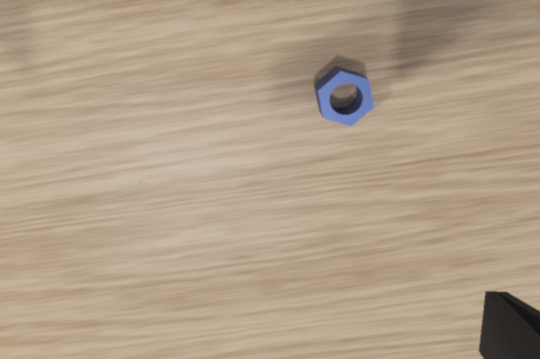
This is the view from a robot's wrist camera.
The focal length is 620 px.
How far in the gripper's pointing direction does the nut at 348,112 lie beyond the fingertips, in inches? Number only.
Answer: 2.6
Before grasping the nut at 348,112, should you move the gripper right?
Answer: Yes
